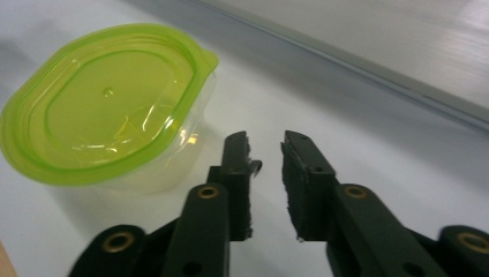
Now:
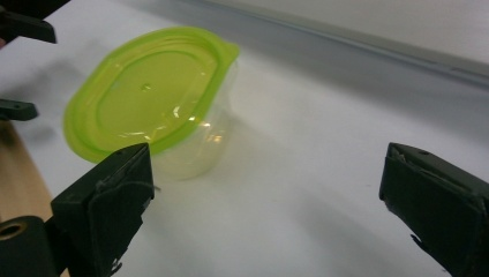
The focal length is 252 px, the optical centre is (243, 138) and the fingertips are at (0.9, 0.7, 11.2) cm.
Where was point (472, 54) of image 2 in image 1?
[442, 85]
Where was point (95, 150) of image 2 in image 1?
[39, 165]
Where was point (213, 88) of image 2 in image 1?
[187, 100]
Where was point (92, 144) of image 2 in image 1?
[38, 157]
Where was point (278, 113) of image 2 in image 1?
[254, 126]
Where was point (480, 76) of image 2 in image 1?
[447, 107]
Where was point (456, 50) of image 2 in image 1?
[429, 79]
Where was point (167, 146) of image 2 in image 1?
[139, 163]
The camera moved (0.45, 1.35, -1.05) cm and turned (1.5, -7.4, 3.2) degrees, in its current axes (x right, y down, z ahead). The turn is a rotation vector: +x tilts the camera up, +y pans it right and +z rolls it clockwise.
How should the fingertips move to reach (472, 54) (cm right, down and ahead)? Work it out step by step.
Same point in image 1: (442, 85)
Lens distortion: small
With the camera's turn undone = (442, 85) rotated by (-1.5, 7.4, -3.2) degrees = (496, 73)
Disparity in x = 496 - 472 = 24 px
Pixels from centre = 496 - 243 = 253 px
Depth = (focal length * move right - pixels from centre * move ahead) / disparity = (252 * 0.45 - 253 * (-1.05)) / 24 = (113.4 - (-265.65)) / 24 = 379.05 / 24 = 15.8 cm
Right of the camera = (x - centre x) * depth / focal length = (472 - 243) * 15.8 / 252 = 14.4 cm
Down from the camera = (y - centre y) * depth / focal length = (54 - 138) * 15.8 / 252 = -5.3 cm
From the fingertips = (right, down, depth) - fingertips = (14.4, -5.3, 15.8) - (0.9, 0.7, 11.2) = (13.5, -6.0, 4.6) cm
Between the fingers? no
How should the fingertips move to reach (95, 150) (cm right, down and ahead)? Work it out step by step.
Same point in image 1: (39, 165)
Lens distortion: small
With the camera's turn undone = (39, 165) rotated by (-1.5, 7.4, -3.2) degrees = (89, 179)
Disparity in y = 179 - 150 = 29 px
Pixels from centre = 179 - 138 = 41 px
Depth = (focal length * move down - pixels from centre * move ahead) / disparity = (252 * 1.35 - 41 * (-1.05)) / 29 = (340.2 - (-43.05)) / 29 = 383.25 / 29 = 13.2 cm
Right of the camera: about -7.9 cm
Down from the camera: about 0.7 cm
From the fingertips = (right, down, depth) - fingertips = (-7.9, 0.7, 13.2) - (0.9, 0.7, 11.2) = (-8.8, 0.0, 2.0) cm
Between the fingers? no
